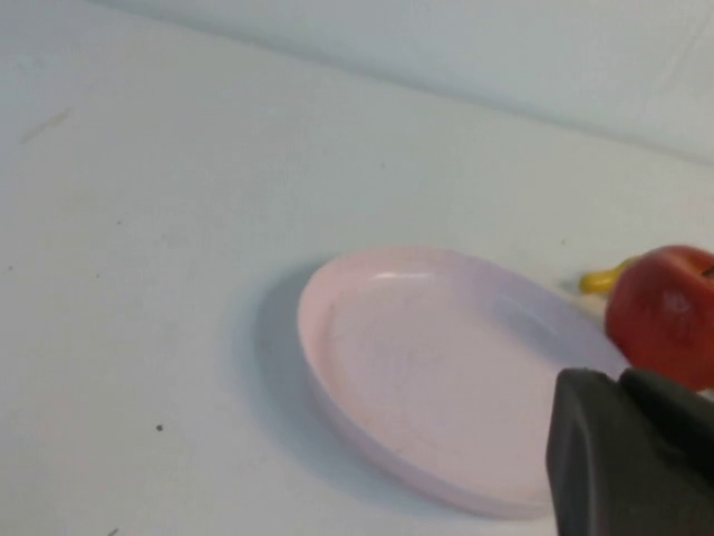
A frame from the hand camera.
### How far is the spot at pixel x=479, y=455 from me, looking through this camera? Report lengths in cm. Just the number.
31.3

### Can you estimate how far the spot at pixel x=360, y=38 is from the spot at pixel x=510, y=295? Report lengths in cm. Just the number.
42.4

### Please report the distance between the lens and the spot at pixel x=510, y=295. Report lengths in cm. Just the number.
42.3

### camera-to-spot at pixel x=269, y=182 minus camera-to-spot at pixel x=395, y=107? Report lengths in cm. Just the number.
-19.4

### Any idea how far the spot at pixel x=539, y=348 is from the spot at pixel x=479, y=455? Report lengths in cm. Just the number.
10.1

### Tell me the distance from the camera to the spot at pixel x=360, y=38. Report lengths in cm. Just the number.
73.5

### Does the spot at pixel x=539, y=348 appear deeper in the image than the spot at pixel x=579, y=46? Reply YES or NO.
NO.

